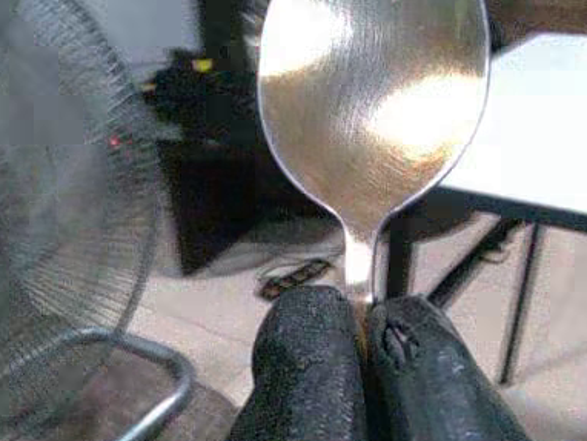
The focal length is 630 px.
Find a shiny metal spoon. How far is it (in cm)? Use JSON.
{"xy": [374, 48], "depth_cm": 11.8}
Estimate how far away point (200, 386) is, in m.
0.692
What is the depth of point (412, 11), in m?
0.116
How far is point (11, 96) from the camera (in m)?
0.477
